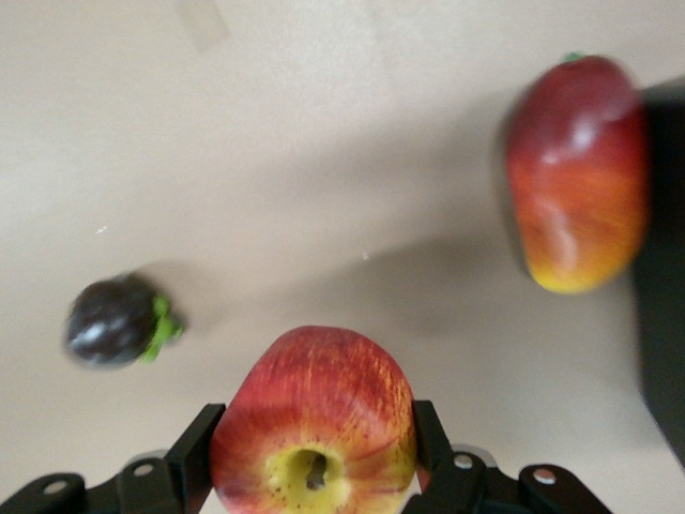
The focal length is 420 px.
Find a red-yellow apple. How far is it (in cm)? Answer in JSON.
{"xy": [315, 436], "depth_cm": 11.9}
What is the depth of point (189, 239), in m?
0.292
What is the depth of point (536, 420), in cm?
31.4
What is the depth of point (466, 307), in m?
0.284
